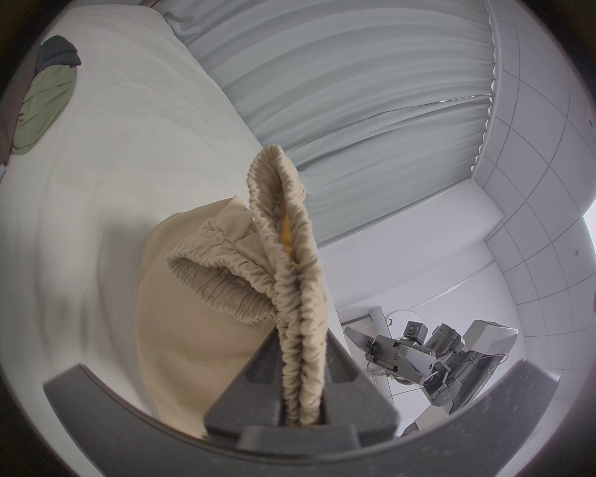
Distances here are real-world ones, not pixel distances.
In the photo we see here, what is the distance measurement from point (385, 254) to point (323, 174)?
134.9 cm

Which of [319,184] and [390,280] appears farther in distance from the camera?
[390,280]

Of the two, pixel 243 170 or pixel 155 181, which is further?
pixel 243 170

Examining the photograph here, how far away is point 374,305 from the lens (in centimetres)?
214.0

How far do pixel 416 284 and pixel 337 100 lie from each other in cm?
249.6

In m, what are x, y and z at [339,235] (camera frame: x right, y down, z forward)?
(0.570, -0.044, 2.149)

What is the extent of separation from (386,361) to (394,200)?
6.544 feet

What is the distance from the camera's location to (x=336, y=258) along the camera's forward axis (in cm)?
217.0

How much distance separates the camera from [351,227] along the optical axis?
205.4 cm

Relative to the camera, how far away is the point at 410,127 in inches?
40.04

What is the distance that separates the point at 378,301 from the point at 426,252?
0.97 metres

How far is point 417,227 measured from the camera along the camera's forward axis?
184.7cm

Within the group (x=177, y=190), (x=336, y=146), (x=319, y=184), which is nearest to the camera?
(x=177, y=190)

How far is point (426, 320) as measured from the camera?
6.051 ft

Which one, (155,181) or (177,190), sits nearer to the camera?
(155,181)

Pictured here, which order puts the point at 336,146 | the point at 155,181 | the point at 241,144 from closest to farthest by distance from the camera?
the point at 155,181 < the point at 241,144 < the point at 336,146

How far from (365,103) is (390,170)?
0.73 m

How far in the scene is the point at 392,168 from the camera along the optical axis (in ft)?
4.49

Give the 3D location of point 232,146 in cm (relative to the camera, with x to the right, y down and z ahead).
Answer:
(-25.6, -36.6, 55.7)

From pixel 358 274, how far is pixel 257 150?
1875mm

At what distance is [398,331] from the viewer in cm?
192.5

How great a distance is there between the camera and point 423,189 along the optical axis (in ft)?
5.48

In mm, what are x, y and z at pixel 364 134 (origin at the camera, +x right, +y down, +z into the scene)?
(506, -798, 1041)
